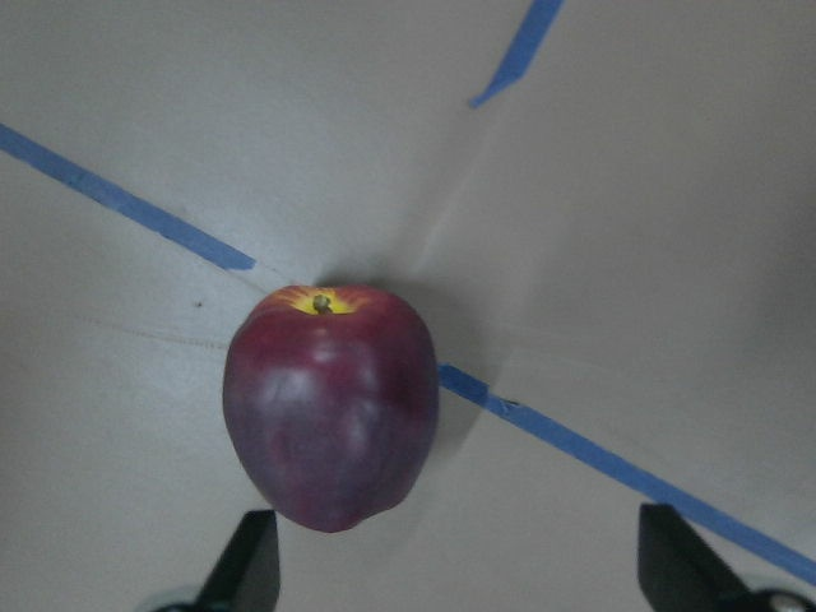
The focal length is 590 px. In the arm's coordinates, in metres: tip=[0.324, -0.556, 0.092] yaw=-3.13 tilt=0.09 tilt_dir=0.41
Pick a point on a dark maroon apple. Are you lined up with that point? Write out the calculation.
Dark maroon apple: at (333, 392)
Where the gripper would land: (457, 411)
Gap right in the image ≈ -0.039 m
Gap up in the image ≈ 0.026 m
Image right, in the arm's axes = (cos(yaw), sin(yaw)) = (cos(-3.13), sin(-3.13)) = (-1.000, -0.012)
Image up, in the arm's axes = (-sin(yaw), cos(yaw)) = (0.012, -1.000)
Move = gap right × image right + gap up × image up = -0.039 × (-1.000, -0.012) + 0.026 × (0.012, -1.000) = (0.039, -0.026) m
Goal = tip + move = (0.324, -0.556) + (0.039, -0.026) = (0.363, -0.582) m
Distance to move = √(0.039² + (-0.026)²) = 0.047 m
Lined up (within 0.02 m)? 0.047 ≥ 0.02, so no
